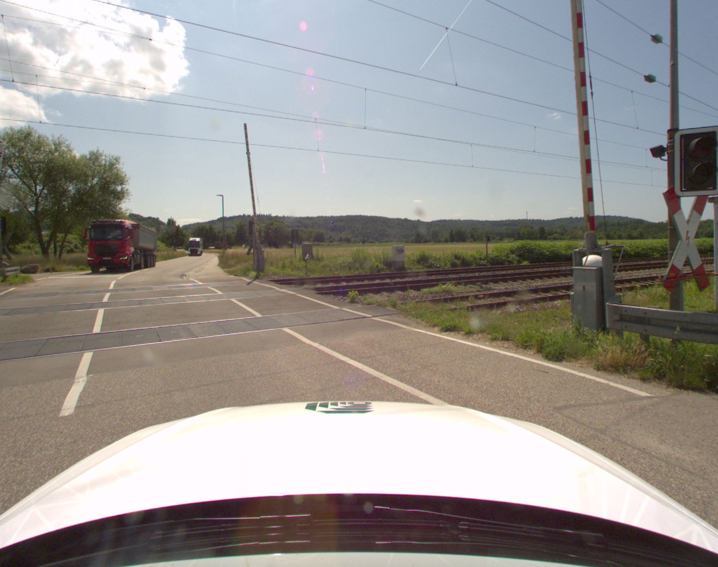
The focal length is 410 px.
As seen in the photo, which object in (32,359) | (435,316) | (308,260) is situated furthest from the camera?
(308,260)

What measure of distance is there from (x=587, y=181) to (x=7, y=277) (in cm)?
2075

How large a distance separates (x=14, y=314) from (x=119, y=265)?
18533mm

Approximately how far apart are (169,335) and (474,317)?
5.94m

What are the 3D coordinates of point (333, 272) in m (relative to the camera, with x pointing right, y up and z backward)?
(-1.48, 0.64, -22.21)

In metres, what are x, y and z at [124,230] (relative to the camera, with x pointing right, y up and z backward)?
(-15.41, 3.43, -25.36)

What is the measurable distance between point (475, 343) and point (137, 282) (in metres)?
16.4

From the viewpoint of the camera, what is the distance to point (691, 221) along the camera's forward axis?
207 inches

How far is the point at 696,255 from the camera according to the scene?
17.3 feet

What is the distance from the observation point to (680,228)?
4.87 meters

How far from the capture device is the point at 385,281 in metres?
18.1

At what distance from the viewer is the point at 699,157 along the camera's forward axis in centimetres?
490

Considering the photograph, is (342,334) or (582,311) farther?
(342,334)

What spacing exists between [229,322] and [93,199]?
115 ft

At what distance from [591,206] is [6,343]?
9.87m

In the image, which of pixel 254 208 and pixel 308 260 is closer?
pixel 254 208

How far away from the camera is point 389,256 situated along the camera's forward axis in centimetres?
2608

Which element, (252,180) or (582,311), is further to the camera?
(252,180)

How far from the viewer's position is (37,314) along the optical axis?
9518mm

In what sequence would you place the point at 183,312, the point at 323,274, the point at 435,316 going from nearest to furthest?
the point at 435,316 → the point at 183,312 → the point at 323,274

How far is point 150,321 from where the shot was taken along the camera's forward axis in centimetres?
870

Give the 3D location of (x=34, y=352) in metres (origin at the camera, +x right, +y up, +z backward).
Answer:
(-5.10, -1.06, -6.14)

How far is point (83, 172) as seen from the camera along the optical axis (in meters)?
35.2
